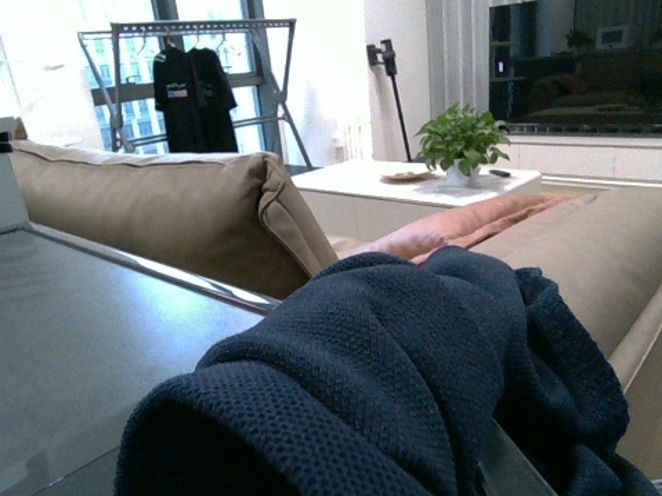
**Question:** How far away does the point at (456, 223) sit from the point where this was shot? No need to be exact.
**Answer:** 109cm

**Question:** How far away does the tan sofa at (183, 213) sit from the point where this was shot? No need to be exact.
**Answer:** 71cm

**Question:** How far away does the clothes at (376, 379) sit from the point where this was shot? No need to be exact.
**Answer:** 7cm

**Question:** How far away does the point at (311, 372) sit from the point where this was shot? No need to be exact.
**Answer:** 6cm

**Question:** How far away does the point at (546, 303) sit from the point where this was shot? No need to be exact.
**Answer:** 11cm

**Question:** How far away does the point at (290, 260) sit from the point where this was shot? No need to be exact.
**Answer:** 70cm

